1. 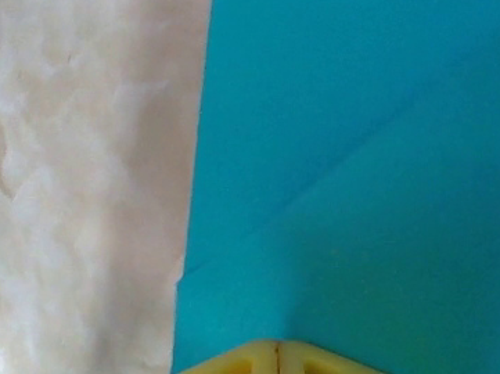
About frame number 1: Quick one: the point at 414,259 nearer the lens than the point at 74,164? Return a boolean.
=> True
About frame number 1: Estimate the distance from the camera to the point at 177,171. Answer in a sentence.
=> The point at 177,171 sits about 115 mm away.
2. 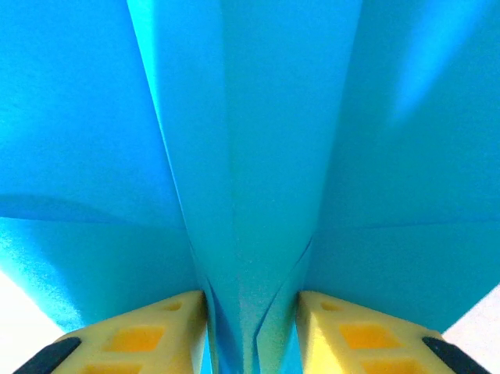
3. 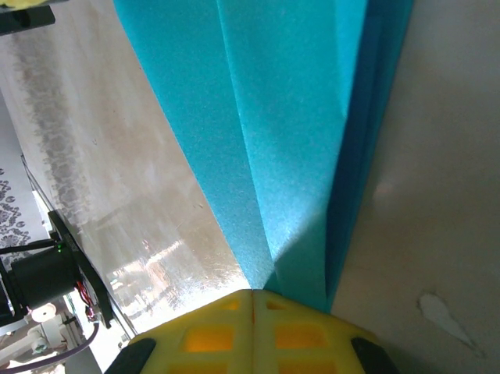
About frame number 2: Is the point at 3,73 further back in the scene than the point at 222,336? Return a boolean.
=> False
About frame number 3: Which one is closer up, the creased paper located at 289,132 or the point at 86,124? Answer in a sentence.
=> The nearer one is the creased paper located at 289,132.
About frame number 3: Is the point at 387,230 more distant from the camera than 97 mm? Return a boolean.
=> False
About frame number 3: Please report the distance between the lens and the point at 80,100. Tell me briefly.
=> 172 mm or so.
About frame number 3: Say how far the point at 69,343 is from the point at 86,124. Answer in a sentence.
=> My estimate is 1304 mm.
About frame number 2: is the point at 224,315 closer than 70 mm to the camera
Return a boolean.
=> False
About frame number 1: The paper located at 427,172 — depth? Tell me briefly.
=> 70 mm, roughly.
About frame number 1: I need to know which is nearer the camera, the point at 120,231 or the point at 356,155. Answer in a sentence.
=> The point at 356,155 is the nearer one.
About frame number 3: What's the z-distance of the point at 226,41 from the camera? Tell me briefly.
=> 69 mm from the camera.
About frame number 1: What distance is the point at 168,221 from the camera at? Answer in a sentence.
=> It's about 120 mm away.
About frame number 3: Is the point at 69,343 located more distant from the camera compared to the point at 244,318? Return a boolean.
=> True
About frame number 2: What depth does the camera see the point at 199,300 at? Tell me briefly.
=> Roughly 84 mm.
